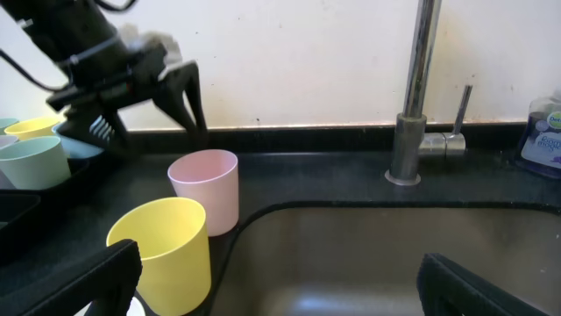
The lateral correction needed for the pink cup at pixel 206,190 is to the left.
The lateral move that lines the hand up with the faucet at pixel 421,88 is 169 millimeters to the right.
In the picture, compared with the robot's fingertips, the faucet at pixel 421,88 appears higher.
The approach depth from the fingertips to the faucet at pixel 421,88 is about 286 millimeters.
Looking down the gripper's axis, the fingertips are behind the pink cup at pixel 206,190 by 173 millimeters.
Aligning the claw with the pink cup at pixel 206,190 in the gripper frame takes 78 millimeters to the left and 89 millimeters down.
